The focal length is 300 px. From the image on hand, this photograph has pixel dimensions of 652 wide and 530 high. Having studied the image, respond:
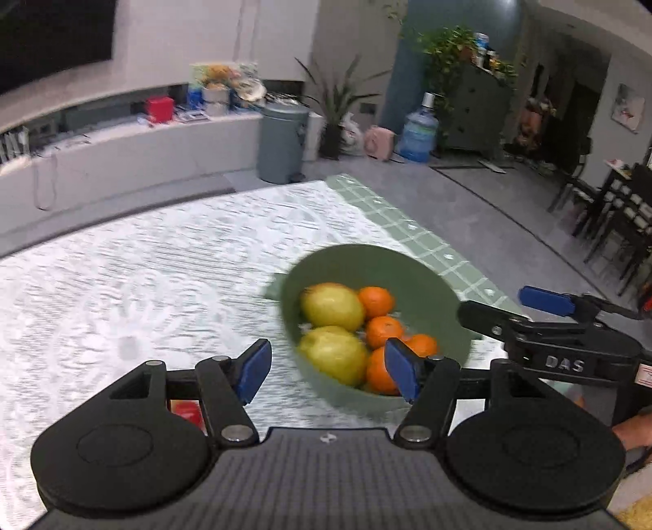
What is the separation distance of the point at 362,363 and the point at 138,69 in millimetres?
1739

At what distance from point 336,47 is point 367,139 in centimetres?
73.2

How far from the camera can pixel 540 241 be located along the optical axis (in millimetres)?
1688

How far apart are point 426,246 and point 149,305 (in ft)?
1.508

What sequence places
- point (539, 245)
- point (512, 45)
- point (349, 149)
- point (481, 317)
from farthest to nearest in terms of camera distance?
point (512, 45)
point (349, 149)
point (539, 245)
point (481, 317)

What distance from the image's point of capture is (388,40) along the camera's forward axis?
1773mm

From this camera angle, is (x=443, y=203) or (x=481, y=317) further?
(x=443, y=203)

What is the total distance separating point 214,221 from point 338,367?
34.9 centimetres

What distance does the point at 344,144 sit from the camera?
77.52 inches

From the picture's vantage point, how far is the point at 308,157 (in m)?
1.821

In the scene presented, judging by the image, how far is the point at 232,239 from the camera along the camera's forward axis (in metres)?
0.455

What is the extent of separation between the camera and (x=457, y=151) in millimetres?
2841

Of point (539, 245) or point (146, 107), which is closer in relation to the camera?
point (146, 107)

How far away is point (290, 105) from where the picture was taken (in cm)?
140.5

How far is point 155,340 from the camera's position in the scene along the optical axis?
0.297 meters

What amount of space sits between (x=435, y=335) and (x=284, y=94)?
6.111 ft

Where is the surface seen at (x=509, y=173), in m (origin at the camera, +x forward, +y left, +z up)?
(2.884, -2.068, 1.128)

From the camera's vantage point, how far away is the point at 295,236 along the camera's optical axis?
0.488m

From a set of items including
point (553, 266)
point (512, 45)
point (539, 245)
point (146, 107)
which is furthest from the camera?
point (512, 45)

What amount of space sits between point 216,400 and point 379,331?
26.4 centimetres

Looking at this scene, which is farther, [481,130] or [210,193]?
[481,130]

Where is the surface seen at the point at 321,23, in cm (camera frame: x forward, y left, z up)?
(146.3, 3.9, 159.5)

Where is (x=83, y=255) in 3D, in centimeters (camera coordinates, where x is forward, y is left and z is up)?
(36.8, 38.8, 2.7)
